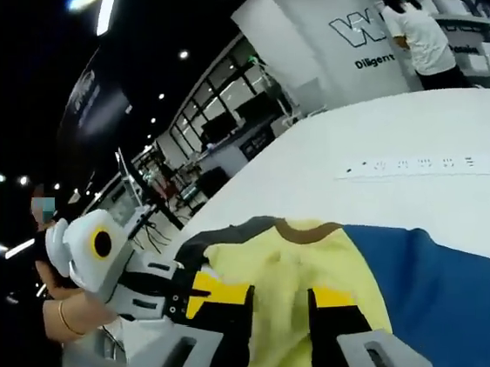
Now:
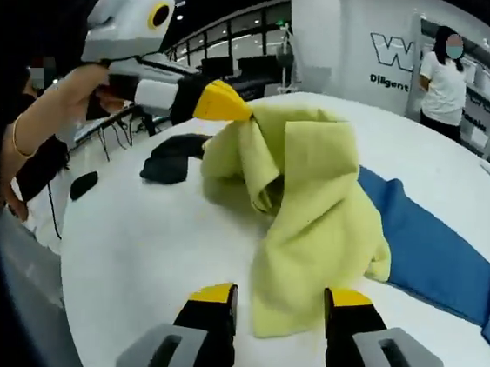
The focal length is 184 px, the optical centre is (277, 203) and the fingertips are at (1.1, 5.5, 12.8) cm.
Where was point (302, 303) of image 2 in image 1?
out of view
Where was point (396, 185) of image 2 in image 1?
[419, 237]
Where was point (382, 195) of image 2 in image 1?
[401, 264]
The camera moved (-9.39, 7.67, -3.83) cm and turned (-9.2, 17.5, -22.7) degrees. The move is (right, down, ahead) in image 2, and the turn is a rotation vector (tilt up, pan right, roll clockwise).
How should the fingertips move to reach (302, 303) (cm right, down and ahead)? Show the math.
Match in image 1: out of view, so can't triangulate
Estimated depth ≈ 12.0 cm
Right of the camera ≈ 1.8 cm
Down from the camera ≈ 7.3 cm
From the fingertips = (right, down, depth) - fingertips = (1.8, 7.3, 12.0) - (1.1, 5.5, 12.8) = (0.7, 1.8, -0.8) cm
Would closing now pinch that exact spot? no
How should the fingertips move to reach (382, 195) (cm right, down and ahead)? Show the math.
Match in image 1: (401, 264)
Lens distortion: noticeable, but triangulation still works here
With the camera's turn undone = (401, 264) rotated by (9.2, -17.5, 22.7) degrees = (308, 254)
Disparity in x = 308 - 382 = -74 px
Pixels from centre = 308 - 277 = 31 px
Depth = (focal length * move right - pixels from centre * move ahead) / disparity = (184 * (-9.39) - 31 * (-3.83)) / (-74) = (-1727.76 - (-118.73)) / (-74) = -1609.03 / (-74) = 21.7 cm
Right of the camera ≈ 13.9 cm
Down from the camera ≈ -1.1 cm
From the fingertips = (right, down, depth) - fingertips = (13.9, -1.1, 21.7) - (1.1, 5.5, 12.8) = (12.8, -6.6, 8.9) cm
Would closing now pinch that exact spot? no
